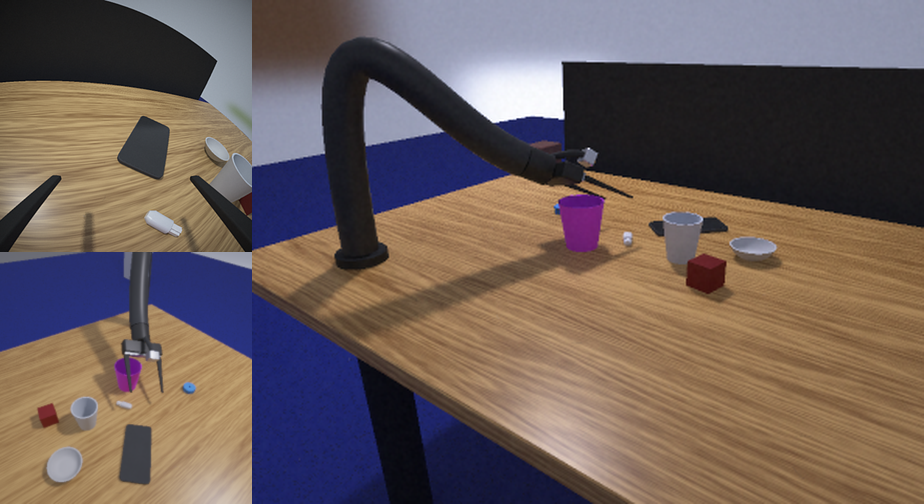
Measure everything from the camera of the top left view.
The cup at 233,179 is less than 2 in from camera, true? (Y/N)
N

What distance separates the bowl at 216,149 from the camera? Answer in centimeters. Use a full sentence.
The bowl at 216,149 has a depth from the camera of 27.5 cm.

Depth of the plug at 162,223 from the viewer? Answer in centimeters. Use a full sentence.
Along the camera's viewing axis, the plug at 162,223 is 10.8 cm out.

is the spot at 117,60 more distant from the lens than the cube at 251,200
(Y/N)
Y

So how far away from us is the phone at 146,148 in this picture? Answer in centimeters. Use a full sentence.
From the lens, the phone at 146,148 is about 21.0 cm away.

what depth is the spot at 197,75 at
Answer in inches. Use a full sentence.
The spot at 197,75 sits 26.7 in from the camera.

